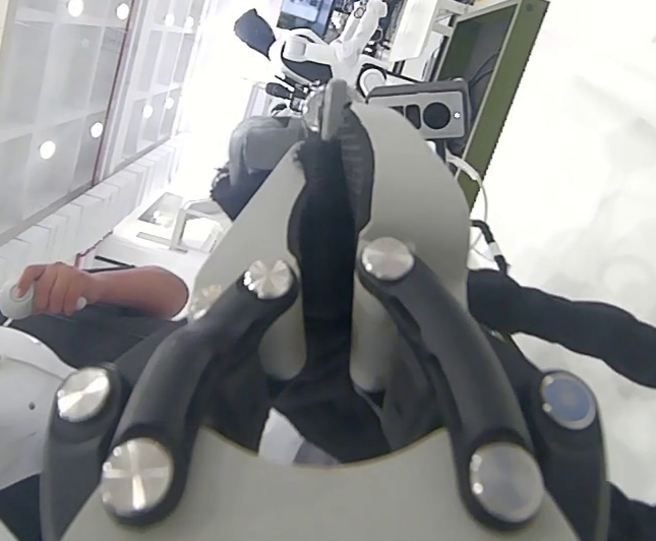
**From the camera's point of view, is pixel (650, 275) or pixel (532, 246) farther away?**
Pixel (532, 246)

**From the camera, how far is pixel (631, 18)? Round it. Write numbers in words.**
Thirty-nine centimetres

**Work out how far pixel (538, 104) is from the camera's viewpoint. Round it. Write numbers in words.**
Fifty-five centimetres

